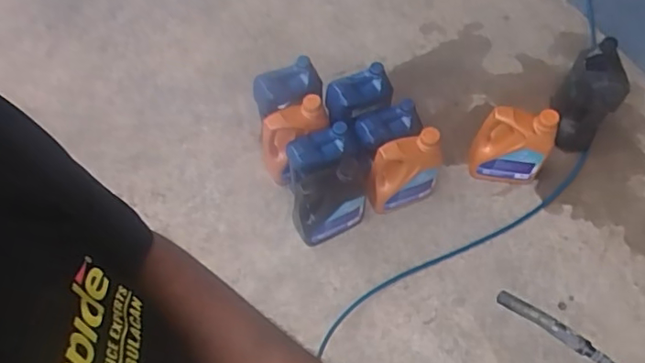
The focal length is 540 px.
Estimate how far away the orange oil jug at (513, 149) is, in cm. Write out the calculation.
Endpoints: (471, 144), (554, 144)
Actual size ≈ 24.8 cm
Size in pixels = 554 − 471 = 83 px
Distance from the camera = focal length × actual size / size in pixels = 540 × 24.8 / 83 = 161.3 cm
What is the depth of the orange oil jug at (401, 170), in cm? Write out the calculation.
Endpoints: (437, 129), (376, 212)
Actual size ≈ 30.2 cm
Size in pixels = √((437 − 376)² + (212 − 129)²) = 103 px
Distance from the camera = focal length × actual size / size in pixels = 540 × 30.2 / 103 = 158.3 cm
